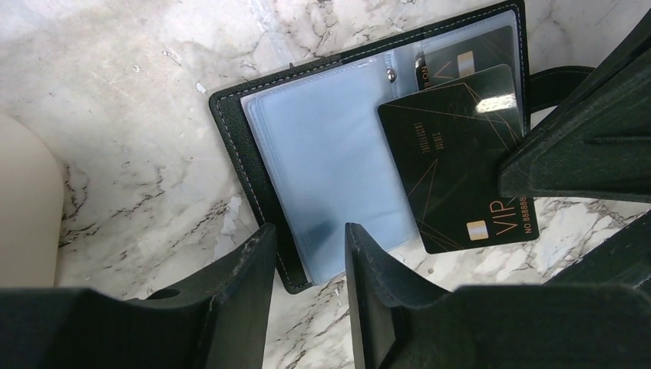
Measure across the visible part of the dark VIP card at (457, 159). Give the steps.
Actual size ~ 8.1 cm
Edges: (443, 84), (474, 247)
Apparent size = sqrt((474 - 443)**2 + (247 - 84)**2) = 166 px
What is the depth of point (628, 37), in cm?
12.1
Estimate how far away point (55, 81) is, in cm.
11.9
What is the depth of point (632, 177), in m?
0.124
